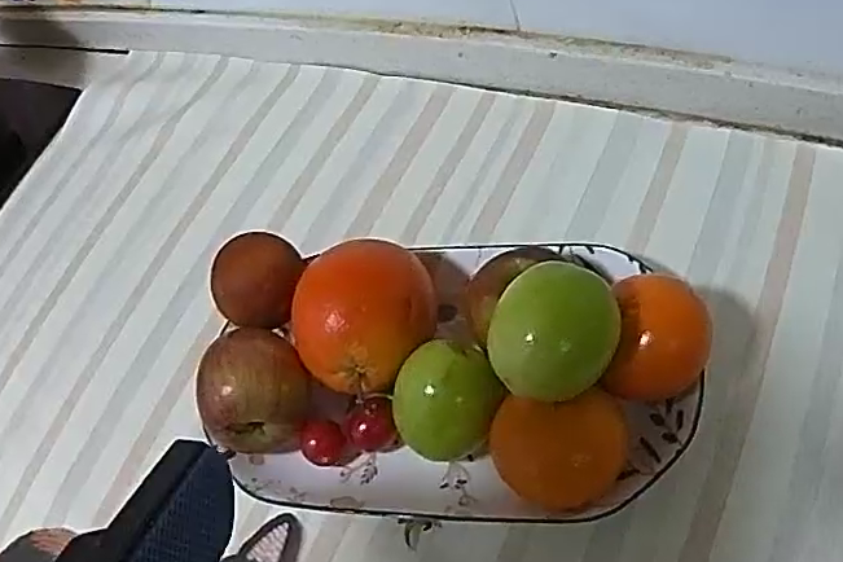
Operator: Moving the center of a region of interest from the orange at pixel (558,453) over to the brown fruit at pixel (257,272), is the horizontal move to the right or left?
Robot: Left.
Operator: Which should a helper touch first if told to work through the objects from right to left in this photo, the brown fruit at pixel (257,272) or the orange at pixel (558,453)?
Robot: The orange.
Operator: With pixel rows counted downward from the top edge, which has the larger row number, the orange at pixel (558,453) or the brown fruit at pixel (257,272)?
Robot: The orange.
